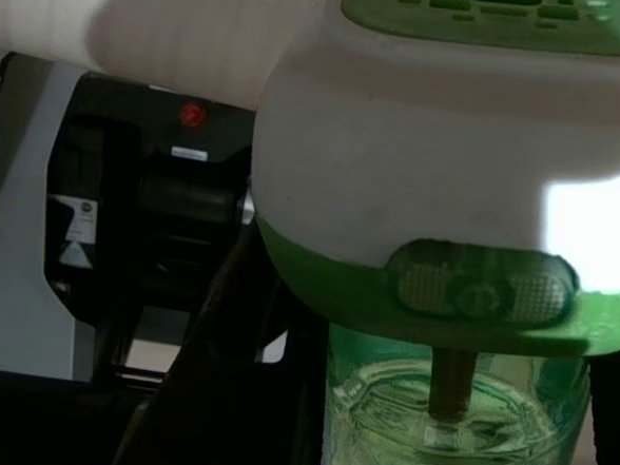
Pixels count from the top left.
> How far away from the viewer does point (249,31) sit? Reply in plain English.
Depth: 25.9 cm.
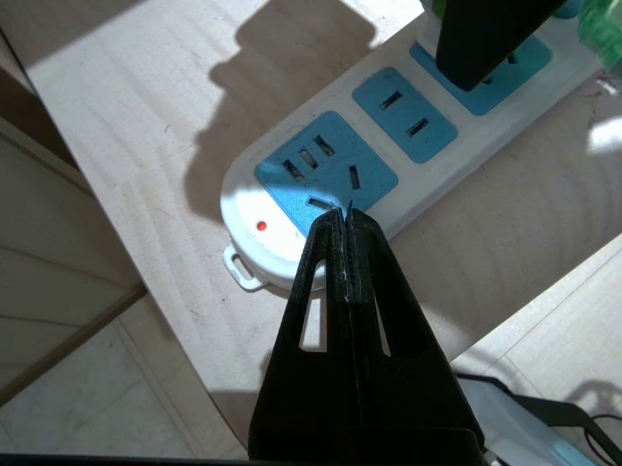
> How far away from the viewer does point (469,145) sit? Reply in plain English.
Depth: 14.3 cm.
